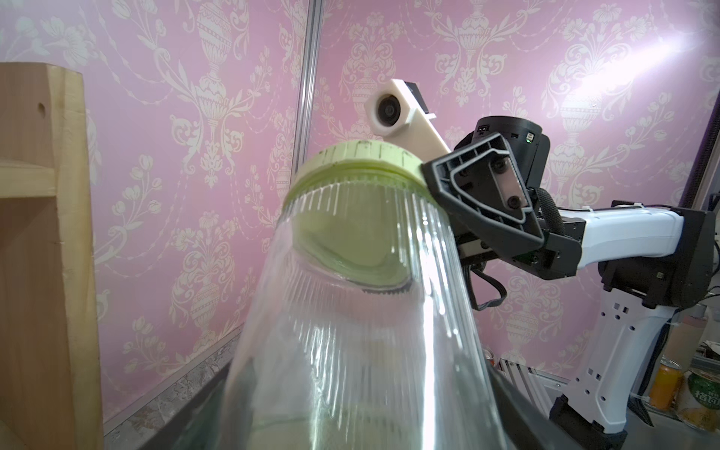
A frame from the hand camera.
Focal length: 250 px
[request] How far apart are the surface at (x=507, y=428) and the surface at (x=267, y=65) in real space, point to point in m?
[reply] About 0.777m, straight-line.
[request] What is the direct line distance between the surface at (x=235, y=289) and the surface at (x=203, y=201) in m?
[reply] Close to 0.260m.
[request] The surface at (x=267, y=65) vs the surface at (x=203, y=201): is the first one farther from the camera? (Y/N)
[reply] Y
